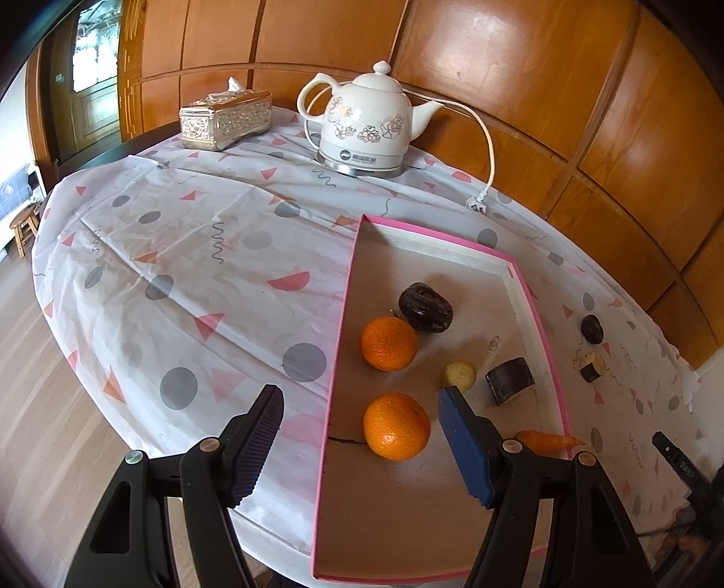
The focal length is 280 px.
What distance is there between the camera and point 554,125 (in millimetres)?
311

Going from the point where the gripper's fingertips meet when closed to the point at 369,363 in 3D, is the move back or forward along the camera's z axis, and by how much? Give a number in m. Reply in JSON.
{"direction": "forward", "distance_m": 0.069}

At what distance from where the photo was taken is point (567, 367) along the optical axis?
0.254 metres

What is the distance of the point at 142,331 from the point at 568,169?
0.655 m

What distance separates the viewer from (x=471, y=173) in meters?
0.459

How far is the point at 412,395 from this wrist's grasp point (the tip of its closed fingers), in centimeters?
7.5

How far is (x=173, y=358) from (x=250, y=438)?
0.135 m

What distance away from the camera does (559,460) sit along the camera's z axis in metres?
0.063

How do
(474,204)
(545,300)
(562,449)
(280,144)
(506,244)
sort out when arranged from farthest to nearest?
(280,144) > (474,204) > (506,244) > (545,300) > (562,449)

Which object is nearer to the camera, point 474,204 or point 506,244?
point 506,244

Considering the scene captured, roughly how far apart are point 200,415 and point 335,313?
0.131m

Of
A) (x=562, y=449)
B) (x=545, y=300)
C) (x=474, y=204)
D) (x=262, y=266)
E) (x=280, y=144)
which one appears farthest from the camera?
(x=280, y=144)

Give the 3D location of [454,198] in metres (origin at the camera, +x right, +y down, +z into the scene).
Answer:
(0.159, -0.197, 0.422)

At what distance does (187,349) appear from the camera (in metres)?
0.175

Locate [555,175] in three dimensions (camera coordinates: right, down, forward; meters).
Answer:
(0.366, -0.261, 0.376)

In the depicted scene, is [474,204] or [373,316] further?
[474,204]

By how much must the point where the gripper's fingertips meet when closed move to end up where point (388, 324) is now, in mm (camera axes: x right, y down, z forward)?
(19, -29, 50)

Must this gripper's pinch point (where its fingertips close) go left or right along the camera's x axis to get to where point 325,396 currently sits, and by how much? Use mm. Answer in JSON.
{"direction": "left", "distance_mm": 23}

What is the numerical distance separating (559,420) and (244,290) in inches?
11.31

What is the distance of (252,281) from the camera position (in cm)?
22.9

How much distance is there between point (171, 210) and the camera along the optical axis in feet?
0.900

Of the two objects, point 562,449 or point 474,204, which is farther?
point 474,204

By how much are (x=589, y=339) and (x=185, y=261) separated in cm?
50.5

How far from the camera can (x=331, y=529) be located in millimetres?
125

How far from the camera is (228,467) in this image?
64 mm

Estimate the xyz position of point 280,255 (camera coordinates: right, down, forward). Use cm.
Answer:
(-7.6, -5.7, 25.7)

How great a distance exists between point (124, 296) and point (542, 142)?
637mm
